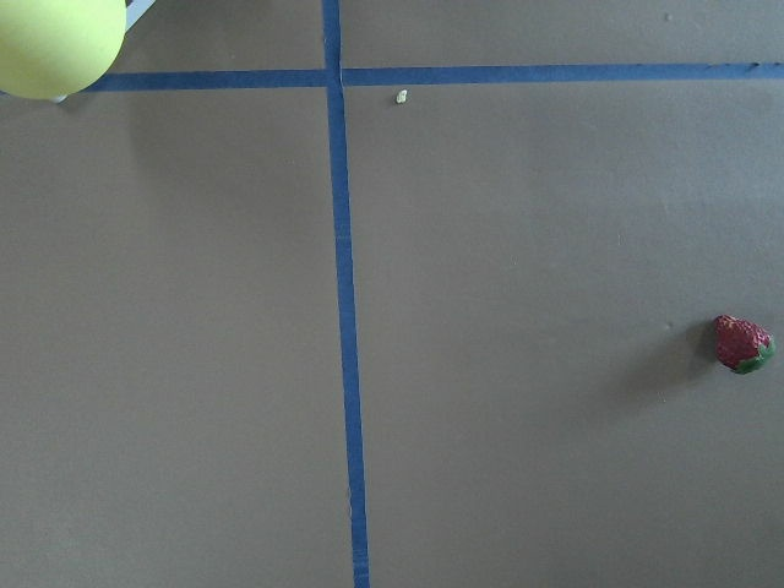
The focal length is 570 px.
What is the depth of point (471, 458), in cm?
36.3
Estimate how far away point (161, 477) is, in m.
0.346
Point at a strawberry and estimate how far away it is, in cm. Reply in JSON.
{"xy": [744, 343], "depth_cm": 34.6}
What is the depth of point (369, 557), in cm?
36.4
